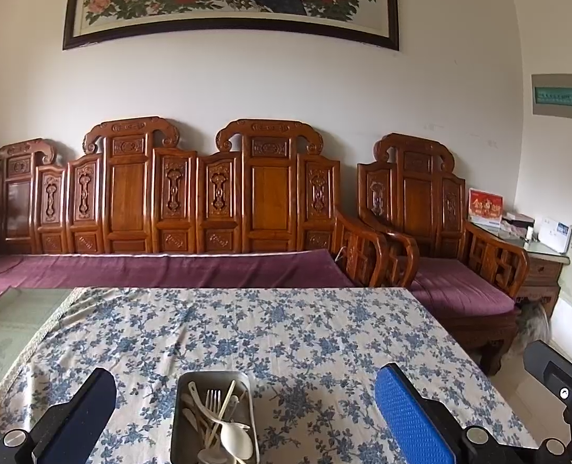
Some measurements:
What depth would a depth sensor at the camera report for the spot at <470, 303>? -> Depth: 1.15 metres.
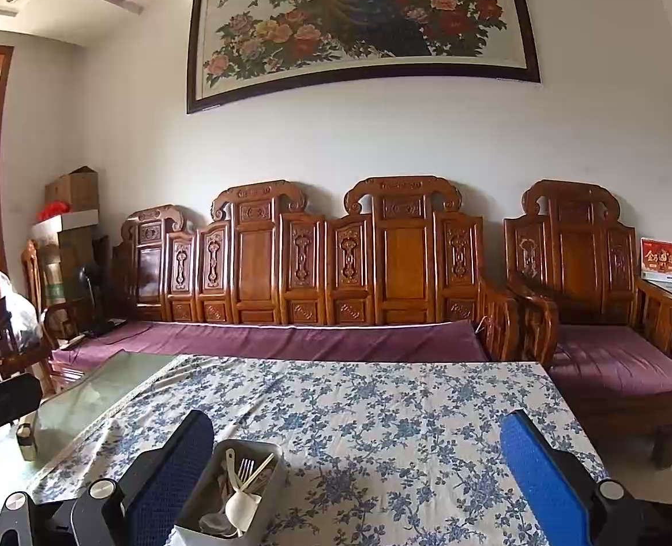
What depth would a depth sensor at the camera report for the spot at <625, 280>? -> Depth: 1.26 metres.
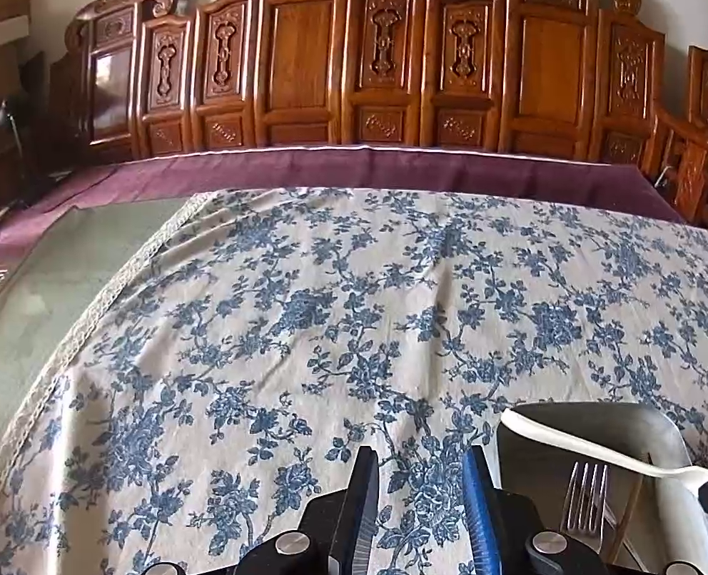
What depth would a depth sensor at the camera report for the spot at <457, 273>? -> Depth: 0.44 metres.
